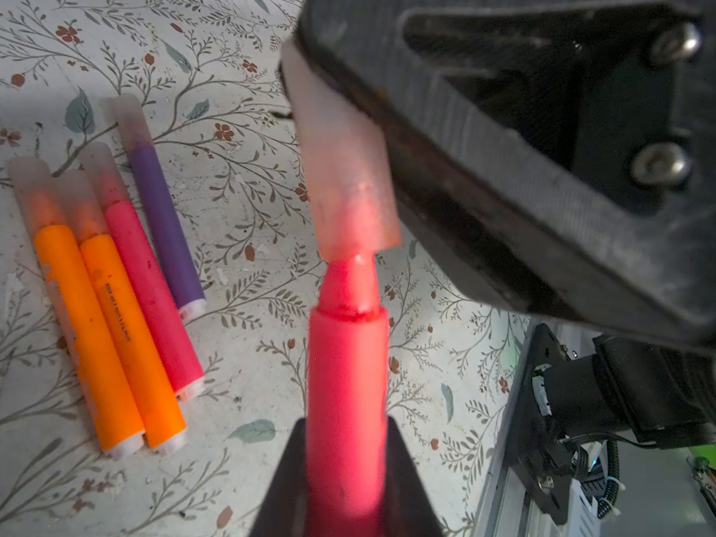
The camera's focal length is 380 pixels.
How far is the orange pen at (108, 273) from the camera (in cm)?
17.4
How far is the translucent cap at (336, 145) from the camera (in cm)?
6.8
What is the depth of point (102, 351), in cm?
15.9
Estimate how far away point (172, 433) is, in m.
0.162
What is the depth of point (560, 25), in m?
0.068
